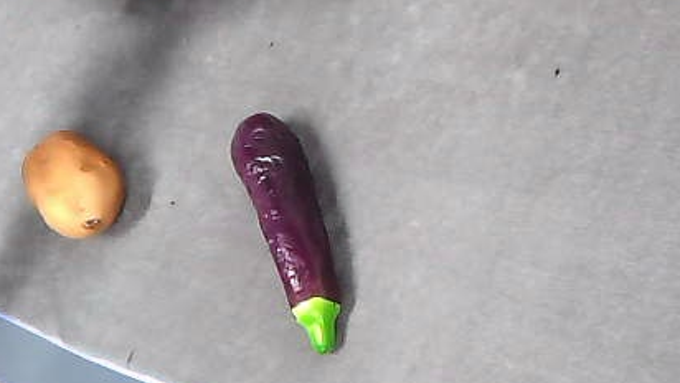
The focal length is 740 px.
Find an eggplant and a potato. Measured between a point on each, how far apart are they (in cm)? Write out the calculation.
Eggplant: at (288, 223), depth ≈ 44.7 cm
Potato: at (75, 185), depth ≈ 51.5 cm
Offset across the image ≈ 15.5 cm
Depth offset = 51.5 - 44.7 = 6.8 cm
Straight-line distance = sqrt(offset across the image^2 + depth offset^2) = sqrt(15.5^2 + 6.8^2) = 16.9 cm
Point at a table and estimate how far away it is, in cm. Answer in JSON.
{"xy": [588, 236], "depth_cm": 39.6}
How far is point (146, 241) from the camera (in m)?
0.54
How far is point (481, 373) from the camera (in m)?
0.40
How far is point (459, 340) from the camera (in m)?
0.41
